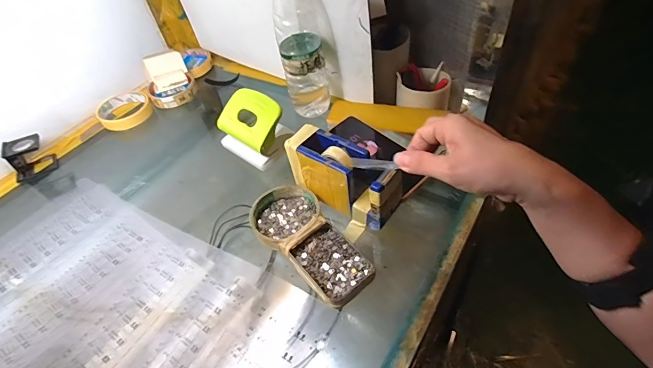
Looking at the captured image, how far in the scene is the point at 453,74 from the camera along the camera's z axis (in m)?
0.586

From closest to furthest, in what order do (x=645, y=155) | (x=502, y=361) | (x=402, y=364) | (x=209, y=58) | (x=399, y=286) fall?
(x=402, y=364), (x=399, y=286), (x=209, y=58), (x=502, y=361), (x=645, y=155)

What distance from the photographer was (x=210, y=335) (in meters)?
0.342

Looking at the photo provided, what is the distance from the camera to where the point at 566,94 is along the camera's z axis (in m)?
1.098

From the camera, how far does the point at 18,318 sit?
1.400ft

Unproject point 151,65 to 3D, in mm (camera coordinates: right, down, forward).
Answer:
(-316, -214, 680)

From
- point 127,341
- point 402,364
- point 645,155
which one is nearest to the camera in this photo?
point 402,364

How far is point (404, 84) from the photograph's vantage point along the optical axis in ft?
1.871

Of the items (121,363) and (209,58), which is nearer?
(121,363)

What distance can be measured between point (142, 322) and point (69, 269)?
0.145 meters

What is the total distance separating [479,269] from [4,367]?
1085mm

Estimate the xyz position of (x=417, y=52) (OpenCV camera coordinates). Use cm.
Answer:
(15.6, -22.3, 61.3)

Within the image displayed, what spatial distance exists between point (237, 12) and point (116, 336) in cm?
52.4

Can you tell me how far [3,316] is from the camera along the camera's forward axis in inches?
16.92

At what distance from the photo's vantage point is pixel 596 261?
0.941ft

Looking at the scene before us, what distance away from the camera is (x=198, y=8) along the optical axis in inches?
27.48

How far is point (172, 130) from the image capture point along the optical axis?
0.830 m

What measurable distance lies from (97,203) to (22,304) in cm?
14.5

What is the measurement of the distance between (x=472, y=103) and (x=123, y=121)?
590mm

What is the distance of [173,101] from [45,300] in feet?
1.186

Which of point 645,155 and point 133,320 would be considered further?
point 645,155

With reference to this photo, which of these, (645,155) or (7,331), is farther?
(645,155)

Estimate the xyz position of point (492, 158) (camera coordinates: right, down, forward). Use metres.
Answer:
(0.129, -0.020, 0.279)
